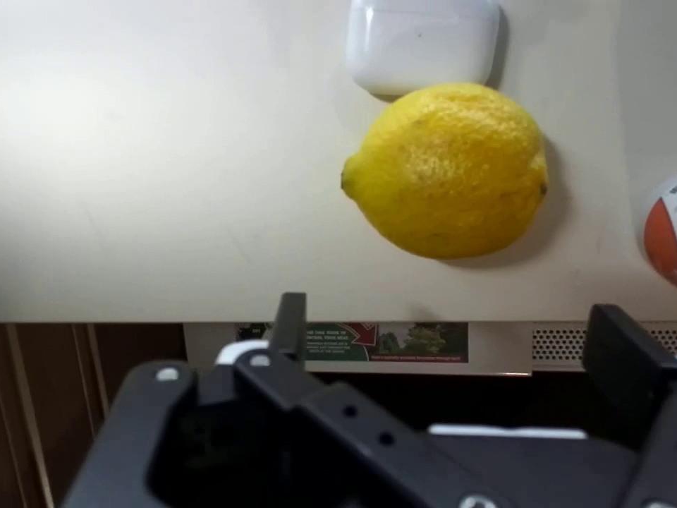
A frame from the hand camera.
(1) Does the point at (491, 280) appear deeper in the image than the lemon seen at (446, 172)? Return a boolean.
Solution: true
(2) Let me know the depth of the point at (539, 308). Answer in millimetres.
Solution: 237
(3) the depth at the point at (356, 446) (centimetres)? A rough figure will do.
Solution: 8
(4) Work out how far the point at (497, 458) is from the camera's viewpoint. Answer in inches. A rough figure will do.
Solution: 3
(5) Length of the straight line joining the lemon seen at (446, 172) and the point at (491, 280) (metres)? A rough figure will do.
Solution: 0.08
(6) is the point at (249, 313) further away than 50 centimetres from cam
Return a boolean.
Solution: false
